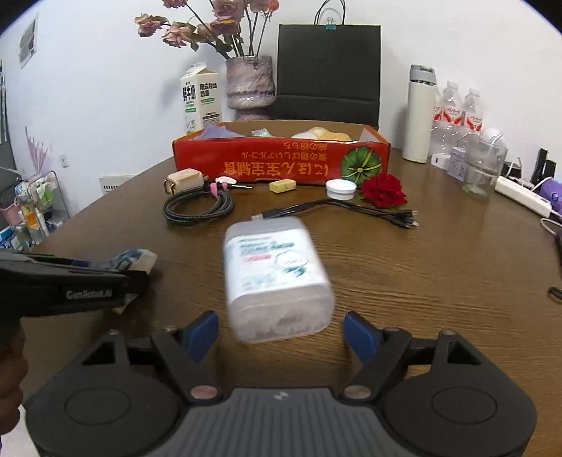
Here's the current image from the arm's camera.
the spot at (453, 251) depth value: 24.0 cm
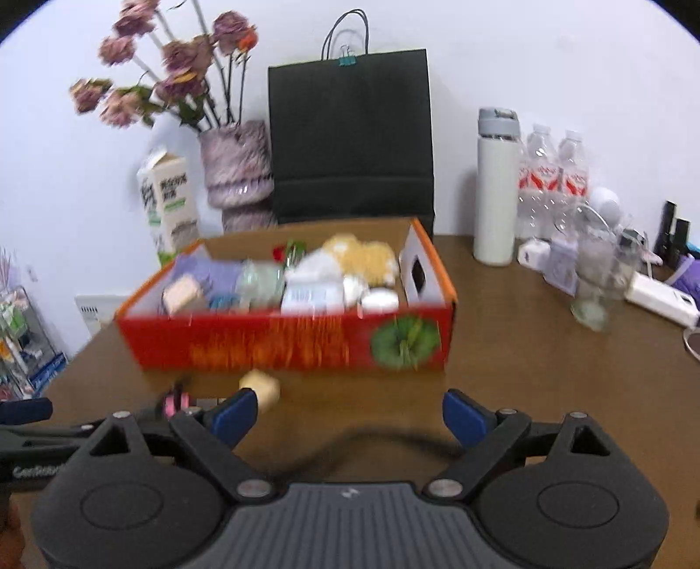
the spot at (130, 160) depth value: 60.5 cm
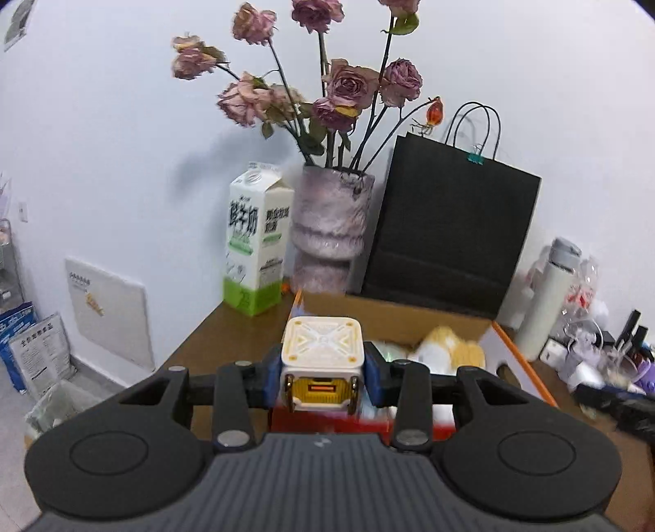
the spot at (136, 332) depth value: 83.2 cm
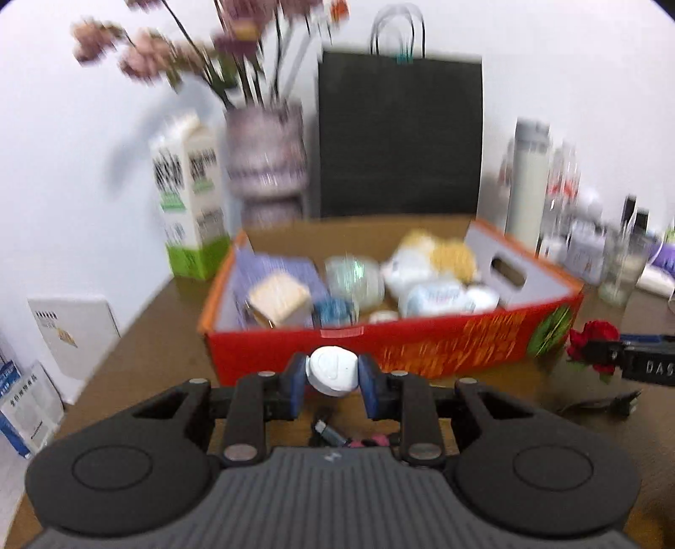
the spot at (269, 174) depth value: 43.5 cm
